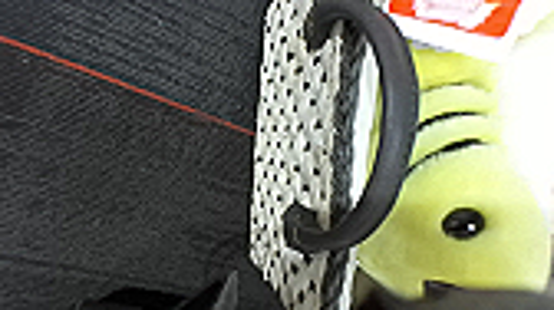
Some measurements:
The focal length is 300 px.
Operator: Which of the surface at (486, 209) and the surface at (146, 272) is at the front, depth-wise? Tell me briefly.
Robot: Looks like the surface at (486, 209).
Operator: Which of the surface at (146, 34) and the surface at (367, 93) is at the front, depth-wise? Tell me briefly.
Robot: Looks like the surface at (367, 93).
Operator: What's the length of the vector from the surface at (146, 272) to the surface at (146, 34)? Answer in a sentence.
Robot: It comes to 229 mm.
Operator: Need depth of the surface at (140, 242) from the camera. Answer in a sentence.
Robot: Its depth is about 287 mm.
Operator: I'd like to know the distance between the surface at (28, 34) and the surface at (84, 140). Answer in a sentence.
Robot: It's about 96 mm.
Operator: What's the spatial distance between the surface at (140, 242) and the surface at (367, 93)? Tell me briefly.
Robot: About 250 mm apart.
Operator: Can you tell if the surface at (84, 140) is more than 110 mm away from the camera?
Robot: yes
